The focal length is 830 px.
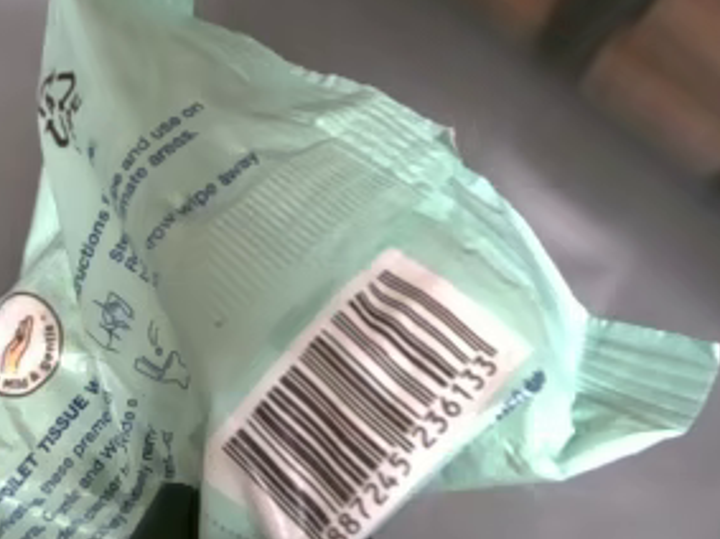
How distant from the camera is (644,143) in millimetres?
141

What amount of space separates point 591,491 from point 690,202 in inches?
2.03

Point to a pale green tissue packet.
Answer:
(197, 291)

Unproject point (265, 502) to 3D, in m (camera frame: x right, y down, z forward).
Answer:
(-0.009, 0.021, 0.074)

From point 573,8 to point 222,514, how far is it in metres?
0.087

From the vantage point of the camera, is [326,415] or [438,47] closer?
[326,415]

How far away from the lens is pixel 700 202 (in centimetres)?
14.1

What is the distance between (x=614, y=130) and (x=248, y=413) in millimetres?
91

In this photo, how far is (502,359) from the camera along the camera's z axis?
7.3cm

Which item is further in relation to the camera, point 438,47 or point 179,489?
point 438,47

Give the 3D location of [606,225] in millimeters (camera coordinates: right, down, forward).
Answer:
(41, -8, 146)

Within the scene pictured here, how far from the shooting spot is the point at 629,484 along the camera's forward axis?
0.486ft

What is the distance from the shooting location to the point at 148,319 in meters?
0.102

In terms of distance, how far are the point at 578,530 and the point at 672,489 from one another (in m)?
0.017

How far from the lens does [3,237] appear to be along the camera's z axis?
0.147m

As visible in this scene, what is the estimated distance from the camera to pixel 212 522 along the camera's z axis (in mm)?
76

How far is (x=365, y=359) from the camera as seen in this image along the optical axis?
7.4cm
